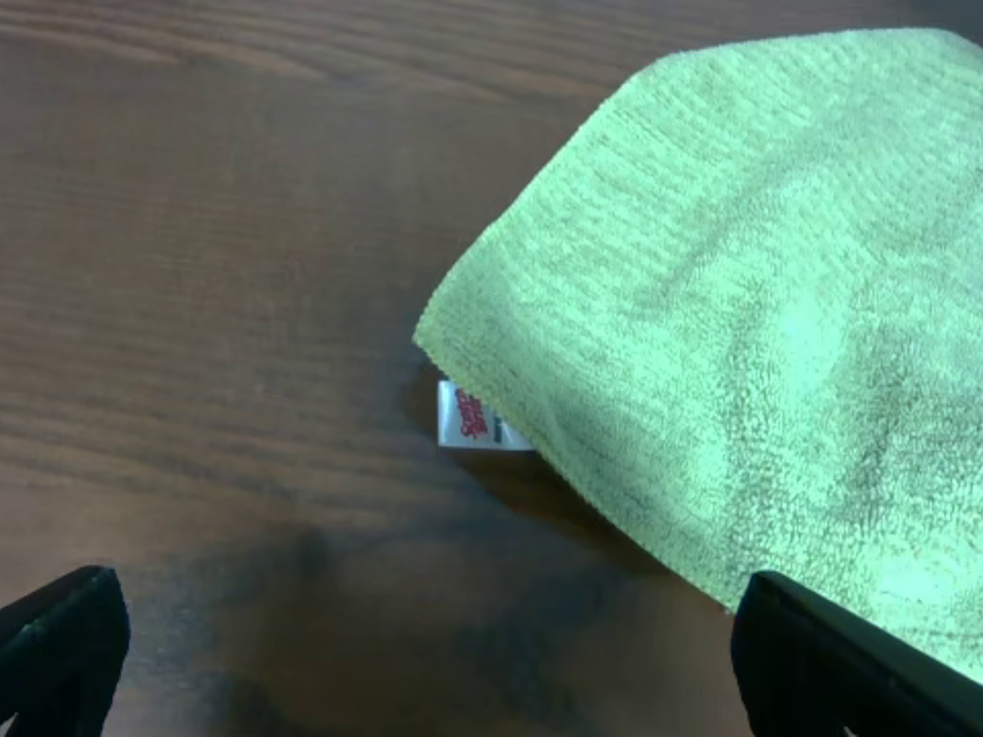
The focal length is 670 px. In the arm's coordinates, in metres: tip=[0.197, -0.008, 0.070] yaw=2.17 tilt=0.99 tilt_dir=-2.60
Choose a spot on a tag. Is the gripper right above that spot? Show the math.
Tag: pixel (472, 428)
Spot straight below the gripper: (387, 670)
Error right in the image: about 0.022 m
Error up in the image: about 0.067 m
Image right, in the arm's axes = (cos(yaw), sin(yaw)) = (cos(2.17), sin(2.17)) = (-0.564, 0.826)
Image up, in the arm's axes = (-sin(yaw), cos(yaw)) = (-0.826, -0.564)
Move = error right * image right + error up * image up = 0.022 * (-0.564, 0.826) + 0.067 * (-0.826, -0.564) = (-0.068, -0.020) m
New position = tip + move = (0.197, -0.008) + (-0.068, -0.020) = (0.129, -0.028) m
Distance to move = sqrt((-0.068)^2 + (-0.020)^2) = 0.071 m
Lined up (within 0.02 m)? 0.071 >= 0.02, so no
